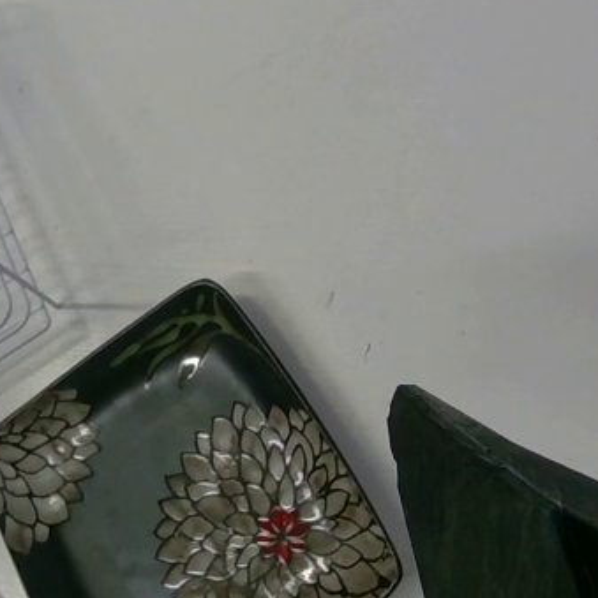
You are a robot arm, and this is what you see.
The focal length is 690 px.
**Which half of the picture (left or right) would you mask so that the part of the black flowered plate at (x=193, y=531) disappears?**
left

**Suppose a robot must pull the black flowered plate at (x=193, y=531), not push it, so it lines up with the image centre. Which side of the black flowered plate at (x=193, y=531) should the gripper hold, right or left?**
right

